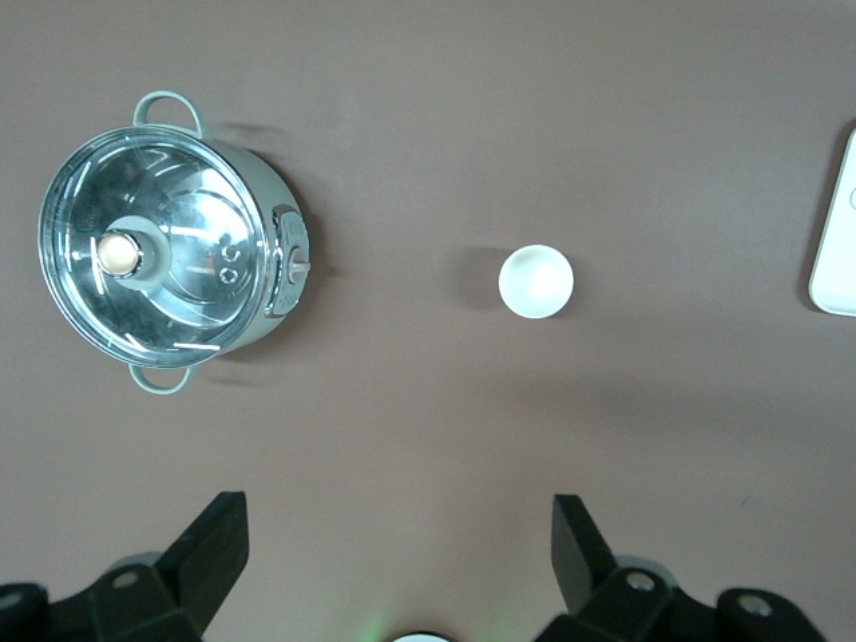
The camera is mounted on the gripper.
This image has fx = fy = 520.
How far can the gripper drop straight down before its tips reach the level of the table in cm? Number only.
48.5
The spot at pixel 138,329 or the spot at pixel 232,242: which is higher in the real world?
spot at pixel 138,329
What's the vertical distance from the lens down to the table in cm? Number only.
63.4
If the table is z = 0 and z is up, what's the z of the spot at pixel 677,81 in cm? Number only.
0.0
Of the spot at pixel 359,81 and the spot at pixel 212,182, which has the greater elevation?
spot at pixel 212,182
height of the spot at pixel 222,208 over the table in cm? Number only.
3.9
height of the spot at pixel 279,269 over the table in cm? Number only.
11.6
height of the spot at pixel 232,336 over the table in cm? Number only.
12.9
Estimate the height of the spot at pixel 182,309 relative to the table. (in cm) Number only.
5.5
